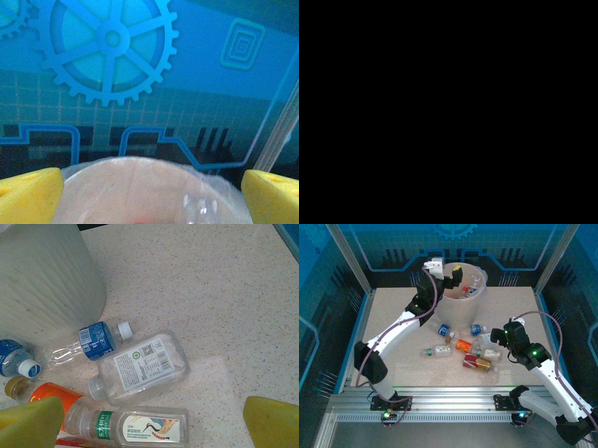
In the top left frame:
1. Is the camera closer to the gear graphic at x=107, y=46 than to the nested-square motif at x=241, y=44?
yep
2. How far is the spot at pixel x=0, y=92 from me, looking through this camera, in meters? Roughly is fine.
The spot at pixel x=0, y=92 sits about 0.34 m away.
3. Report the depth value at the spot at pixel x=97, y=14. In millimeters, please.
338 mm, roughly.
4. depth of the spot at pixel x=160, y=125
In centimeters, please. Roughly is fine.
48 cm, roughly.
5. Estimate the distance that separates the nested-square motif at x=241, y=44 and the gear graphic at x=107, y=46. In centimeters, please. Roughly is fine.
I get 34 cm.
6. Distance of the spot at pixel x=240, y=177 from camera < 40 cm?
nope
